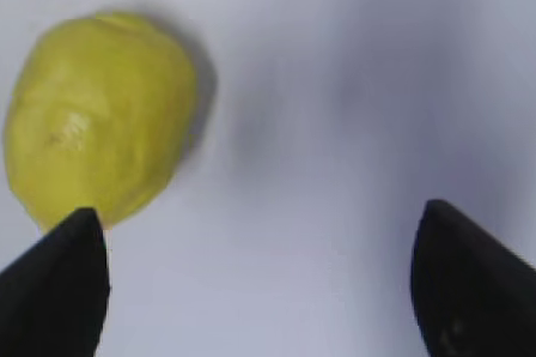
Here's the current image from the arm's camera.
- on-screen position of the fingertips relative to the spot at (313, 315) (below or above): above
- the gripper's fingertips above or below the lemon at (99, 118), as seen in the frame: below
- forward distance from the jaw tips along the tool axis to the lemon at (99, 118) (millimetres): 65
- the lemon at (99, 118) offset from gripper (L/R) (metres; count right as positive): -0.048
